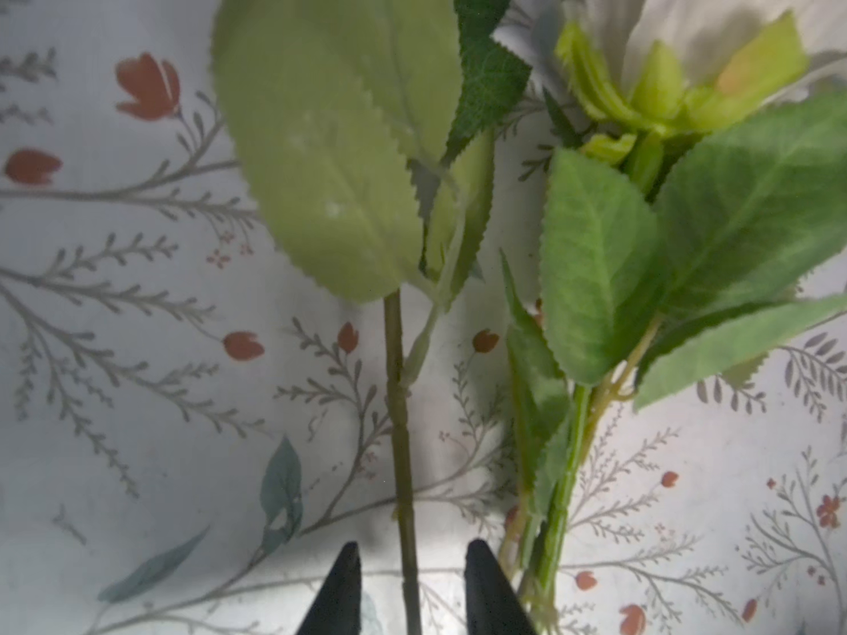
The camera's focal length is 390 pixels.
**What up/down adjustment of the end effector, in its own frame, centers it on the white bloom at (723,36)?
Options: 0.10 m up | 0.10 m down**
0.10 m up

**From the fingertips, how far forward (along the gripper axis) is the white bloom at (723,36)?
Options: 0.03 m | 0.07 m**
0.03 m

**Please say whether the white bloom at (723,36) lies to the right of the robot's hand.
Options: Yes | No**
Yes

